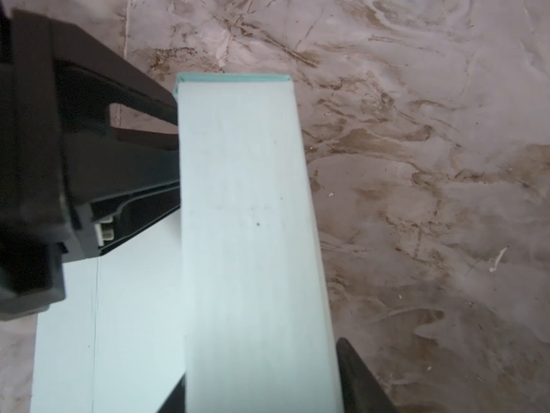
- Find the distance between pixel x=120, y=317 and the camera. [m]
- 0.184 meters.
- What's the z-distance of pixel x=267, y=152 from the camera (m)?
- 0.078 meters.
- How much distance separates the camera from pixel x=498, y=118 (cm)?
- 17.5 centimeters.
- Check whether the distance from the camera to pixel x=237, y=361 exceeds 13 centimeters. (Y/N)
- N.
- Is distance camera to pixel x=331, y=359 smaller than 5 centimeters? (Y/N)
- N.
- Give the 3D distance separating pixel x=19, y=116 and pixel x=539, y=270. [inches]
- 10.1 inches.
